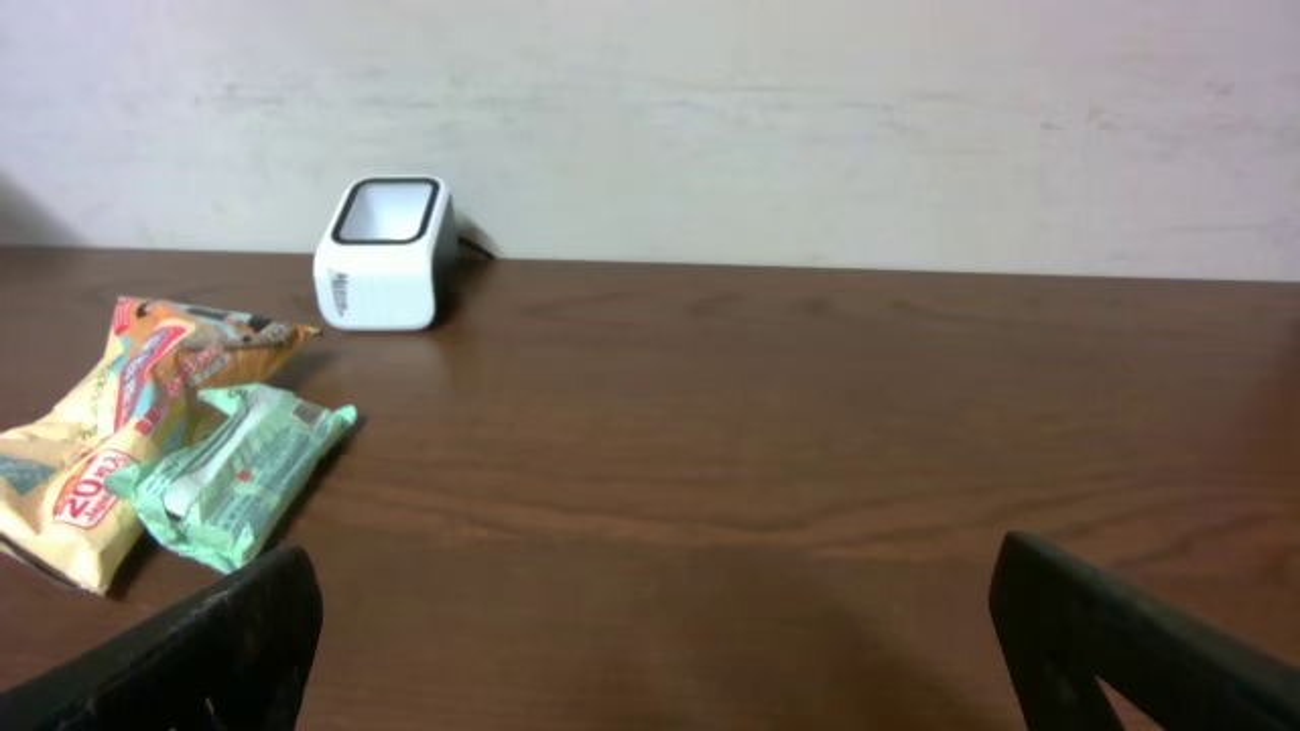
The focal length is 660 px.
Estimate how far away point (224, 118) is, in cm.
57.4
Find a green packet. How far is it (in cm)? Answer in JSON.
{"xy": [210, 496], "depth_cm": 30.0}
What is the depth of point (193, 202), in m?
0.617
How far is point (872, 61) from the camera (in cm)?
50.9
